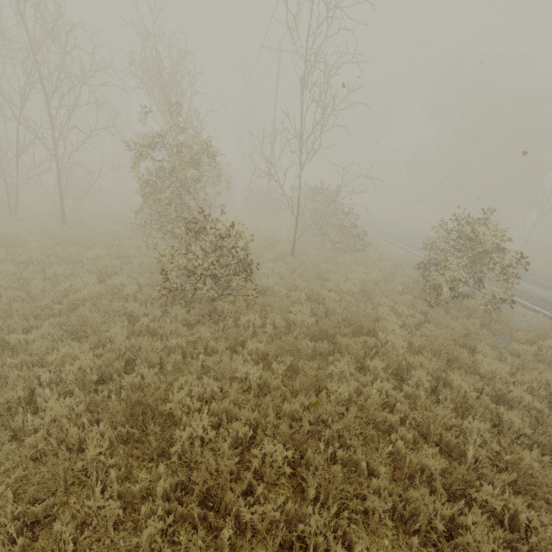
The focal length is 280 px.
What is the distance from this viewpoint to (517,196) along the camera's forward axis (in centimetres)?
2641

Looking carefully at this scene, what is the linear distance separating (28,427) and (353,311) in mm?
7436

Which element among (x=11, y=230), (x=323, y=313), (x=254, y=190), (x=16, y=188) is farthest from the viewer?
(x=254, y=190)

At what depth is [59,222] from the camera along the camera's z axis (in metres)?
13.9

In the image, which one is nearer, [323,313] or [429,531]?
[429,531]

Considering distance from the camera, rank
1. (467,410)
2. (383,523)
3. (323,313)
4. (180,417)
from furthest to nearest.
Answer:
(323,313) → (467,410) → (180,417) → (383,523)

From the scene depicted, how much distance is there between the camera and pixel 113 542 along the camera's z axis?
2924 millimetres

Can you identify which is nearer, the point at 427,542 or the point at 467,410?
the point at 427,542

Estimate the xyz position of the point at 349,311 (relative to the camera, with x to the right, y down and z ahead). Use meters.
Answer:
(2.22, 1.08, 8.32)

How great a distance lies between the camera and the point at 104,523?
301cm

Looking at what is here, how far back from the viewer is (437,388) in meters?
5.66

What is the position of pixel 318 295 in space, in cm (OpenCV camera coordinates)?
(135, 62, 876)

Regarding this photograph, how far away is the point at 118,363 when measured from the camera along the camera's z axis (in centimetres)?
497

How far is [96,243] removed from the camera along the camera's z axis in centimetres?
1077

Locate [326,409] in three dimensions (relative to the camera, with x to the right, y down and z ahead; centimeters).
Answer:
(85, 224, 465)

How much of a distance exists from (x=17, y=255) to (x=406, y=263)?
50.8 feet

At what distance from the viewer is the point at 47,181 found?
90.9ft

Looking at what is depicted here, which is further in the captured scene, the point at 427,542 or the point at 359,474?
the point at 359,474

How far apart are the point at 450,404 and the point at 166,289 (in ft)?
21.1

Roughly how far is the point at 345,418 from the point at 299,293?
463 centimetres

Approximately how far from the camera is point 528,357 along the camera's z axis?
22.2 ft

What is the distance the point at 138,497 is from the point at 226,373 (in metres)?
2.12

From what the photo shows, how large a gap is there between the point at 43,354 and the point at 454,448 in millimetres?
7277
